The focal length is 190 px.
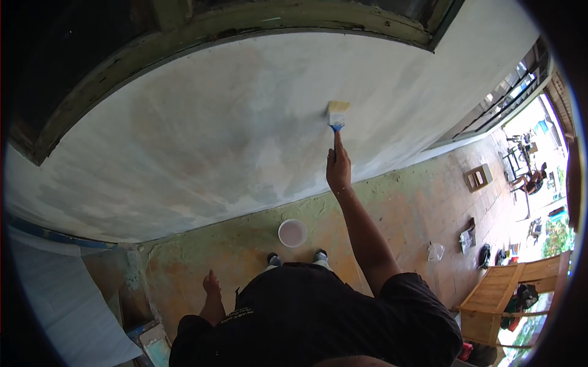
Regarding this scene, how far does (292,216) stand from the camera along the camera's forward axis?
1.537 metres

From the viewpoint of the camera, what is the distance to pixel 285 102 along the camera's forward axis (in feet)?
1.282

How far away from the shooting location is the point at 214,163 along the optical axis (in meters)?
0.542

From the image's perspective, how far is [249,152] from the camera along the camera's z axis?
22.22 inches

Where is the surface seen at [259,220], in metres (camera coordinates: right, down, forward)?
(-0.285, 0.289, 1.492)

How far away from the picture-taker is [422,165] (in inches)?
72.55

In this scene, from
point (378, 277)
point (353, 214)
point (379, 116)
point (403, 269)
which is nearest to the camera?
point (378, 277)

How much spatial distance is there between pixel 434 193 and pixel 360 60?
6.941 ft

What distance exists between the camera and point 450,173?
185.9 centimetres

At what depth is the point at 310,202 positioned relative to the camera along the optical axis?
1591mm

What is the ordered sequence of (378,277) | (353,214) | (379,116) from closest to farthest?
(378,277) < (353,214) < (379,116)

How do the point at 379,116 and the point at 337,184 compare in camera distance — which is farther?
the point at 379,116

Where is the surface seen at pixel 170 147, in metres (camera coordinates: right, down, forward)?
(-0.301, -0.091, 0.380)

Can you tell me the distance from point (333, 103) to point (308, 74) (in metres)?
0.135

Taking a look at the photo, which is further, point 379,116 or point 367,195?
point 367,195

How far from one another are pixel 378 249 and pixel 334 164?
0.247 meters

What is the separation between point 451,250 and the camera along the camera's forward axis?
62.25 inches

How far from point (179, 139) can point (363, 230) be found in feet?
1.588

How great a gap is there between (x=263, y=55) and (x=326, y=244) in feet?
4.776

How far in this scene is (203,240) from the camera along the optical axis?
1.354 metres

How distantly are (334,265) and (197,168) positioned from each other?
131.7cm

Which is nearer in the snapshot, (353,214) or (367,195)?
(353,214)

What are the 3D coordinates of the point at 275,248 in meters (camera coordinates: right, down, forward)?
(-0.146, 0.486, 1.385)
